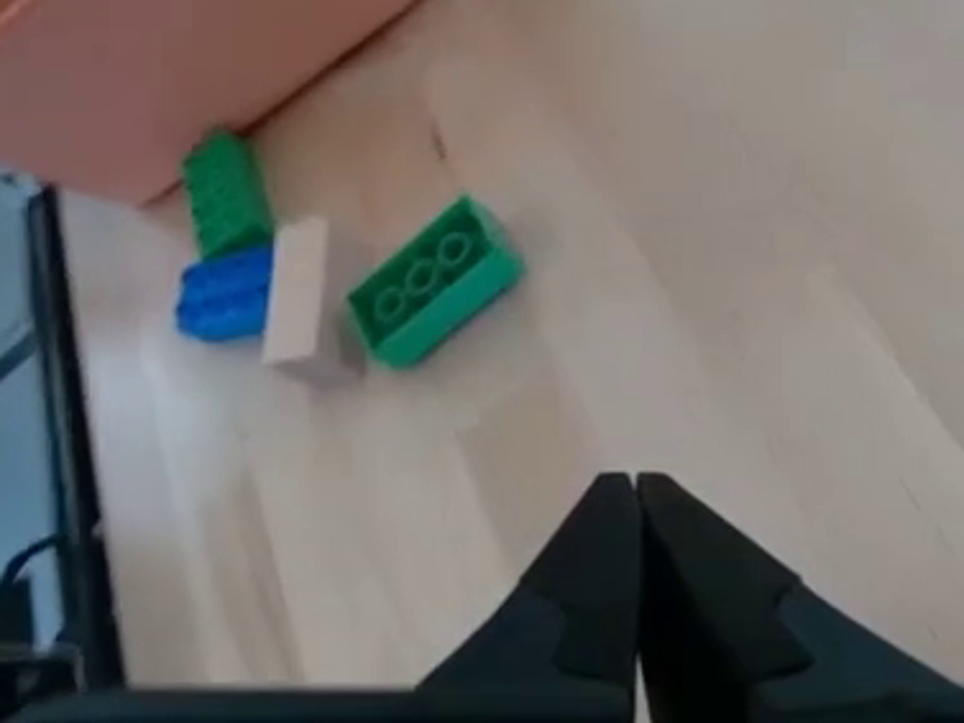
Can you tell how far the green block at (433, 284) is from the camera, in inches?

11.9 in.

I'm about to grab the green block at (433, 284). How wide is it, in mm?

38 mm.

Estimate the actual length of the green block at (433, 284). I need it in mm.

66 mm.

